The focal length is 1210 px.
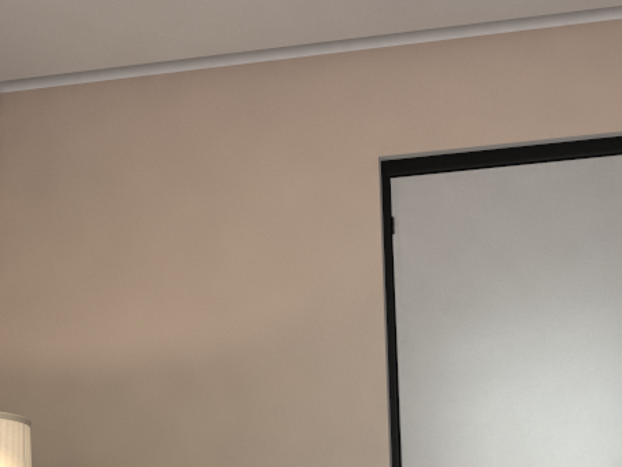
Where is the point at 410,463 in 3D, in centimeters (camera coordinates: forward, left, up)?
(389, -32, -75)

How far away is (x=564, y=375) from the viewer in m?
3.84

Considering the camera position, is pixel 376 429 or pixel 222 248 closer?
pixel 376 429

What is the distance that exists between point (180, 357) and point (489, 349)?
1.05m

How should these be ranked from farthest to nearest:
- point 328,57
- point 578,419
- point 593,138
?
point 328,57 → point 593,138 → point 578,419

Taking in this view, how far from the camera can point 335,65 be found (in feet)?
14.1

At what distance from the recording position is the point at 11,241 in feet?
14.5

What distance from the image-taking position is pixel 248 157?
4.29 meters

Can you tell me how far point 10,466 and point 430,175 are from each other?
177cm

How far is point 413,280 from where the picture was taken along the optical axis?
13.3 ft

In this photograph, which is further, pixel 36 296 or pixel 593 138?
pixel 36 296

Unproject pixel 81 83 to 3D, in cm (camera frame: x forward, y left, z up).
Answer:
(455, 84, 55)

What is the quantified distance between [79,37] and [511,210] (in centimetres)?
158

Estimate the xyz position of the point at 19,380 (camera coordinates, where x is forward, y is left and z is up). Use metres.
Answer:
(4.26, 1.01, -0.51)

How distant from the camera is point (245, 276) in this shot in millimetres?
4164

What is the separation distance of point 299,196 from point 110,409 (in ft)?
3.19

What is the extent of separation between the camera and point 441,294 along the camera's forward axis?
4.03m

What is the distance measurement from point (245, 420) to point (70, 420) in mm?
624

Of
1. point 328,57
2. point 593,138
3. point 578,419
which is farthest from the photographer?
point 328,57

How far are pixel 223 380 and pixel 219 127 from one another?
0.91 meters

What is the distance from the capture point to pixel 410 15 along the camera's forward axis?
13.3 ft

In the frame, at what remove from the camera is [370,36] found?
14.1ft

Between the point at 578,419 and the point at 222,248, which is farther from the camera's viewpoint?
the point at 222,248
